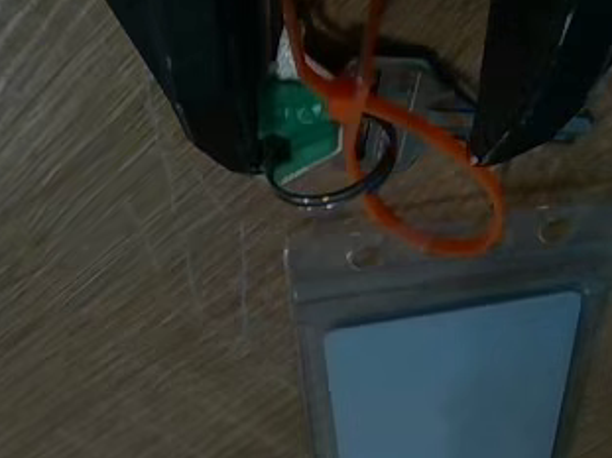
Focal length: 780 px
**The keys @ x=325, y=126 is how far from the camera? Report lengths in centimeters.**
Around 12.4 cm.

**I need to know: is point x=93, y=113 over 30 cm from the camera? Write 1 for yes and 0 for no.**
0

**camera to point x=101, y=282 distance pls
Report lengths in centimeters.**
Around 13.3 cm.

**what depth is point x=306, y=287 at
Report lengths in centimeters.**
Around 13.8 cm.

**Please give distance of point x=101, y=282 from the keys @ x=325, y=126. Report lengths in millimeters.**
Around 46 mm.

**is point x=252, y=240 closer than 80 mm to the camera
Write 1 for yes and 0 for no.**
0

